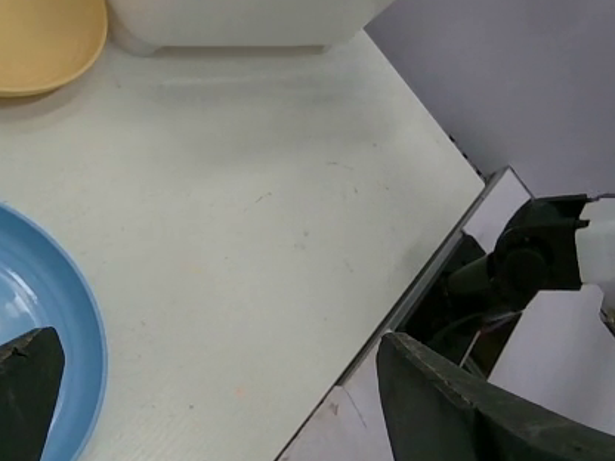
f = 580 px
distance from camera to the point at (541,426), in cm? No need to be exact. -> Maybe 9cm.
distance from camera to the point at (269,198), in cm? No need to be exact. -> Maybe 52cm.
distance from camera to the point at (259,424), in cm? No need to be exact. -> Maybe 40cm.
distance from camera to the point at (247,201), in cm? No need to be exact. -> Maybe 50cm.
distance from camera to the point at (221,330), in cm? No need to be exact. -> Maybe 42cm.
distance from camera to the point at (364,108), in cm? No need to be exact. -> Maybe 68cm.
